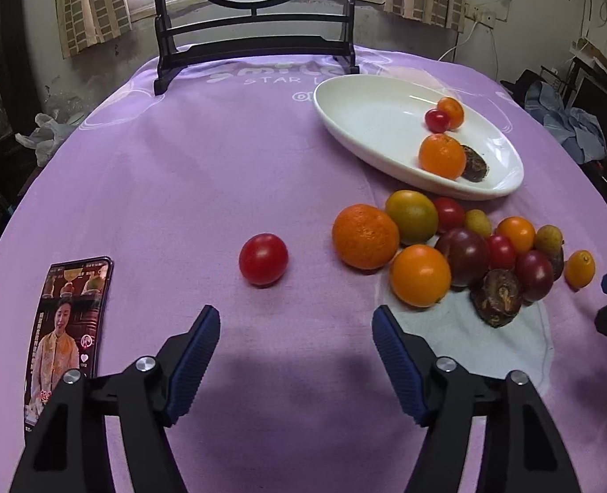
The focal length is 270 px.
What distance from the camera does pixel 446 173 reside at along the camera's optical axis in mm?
207

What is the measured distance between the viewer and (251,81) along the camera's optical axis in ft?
1.159

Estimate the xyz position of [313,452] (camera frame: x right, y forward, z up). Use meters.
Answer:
(0.006, 0.110, -0.105)

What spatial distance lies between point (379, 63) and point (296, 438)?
58.4 centimetres

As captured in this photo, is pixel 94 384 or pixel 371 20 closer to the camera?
pixel 94 384

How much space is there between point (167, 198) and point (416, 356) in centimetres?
21.2

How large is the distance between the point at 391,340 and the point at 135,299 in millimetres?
157

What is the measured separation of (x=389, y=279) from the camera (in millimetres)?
173

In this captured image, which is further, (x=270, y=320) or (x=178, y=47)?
(x=178, y=47)

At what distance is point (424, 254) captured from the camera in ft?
0.483

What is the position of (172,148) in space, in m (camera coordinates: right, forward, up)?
(-0.137, 0.249, 0.103)

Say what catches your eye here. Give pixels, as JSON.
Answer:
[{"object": "phone", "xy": [66, 340]}]

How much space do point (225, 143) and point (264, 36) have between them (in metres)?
0.302

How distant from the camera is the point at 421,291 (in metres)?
0.142

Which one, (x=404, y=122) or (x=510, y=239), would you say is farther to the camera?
(x=404, y=122)

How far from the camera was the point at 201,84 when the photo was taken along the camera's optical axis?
0.359 meters

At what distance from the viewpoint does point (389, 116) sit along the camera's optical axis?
299mm

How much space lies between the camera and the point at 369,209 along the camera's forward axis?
0.167m
